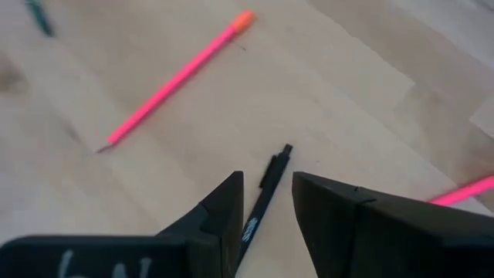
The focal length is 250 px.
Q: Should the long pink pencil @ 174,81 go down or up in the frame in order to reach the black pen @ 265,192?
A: down
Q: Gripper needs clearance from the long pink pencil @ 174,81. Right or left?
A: right
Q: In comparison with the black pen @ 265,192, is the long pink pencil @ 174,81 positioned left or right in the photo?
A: left
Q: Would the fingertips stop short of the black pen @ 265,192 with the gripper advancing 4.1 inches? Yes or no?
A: No
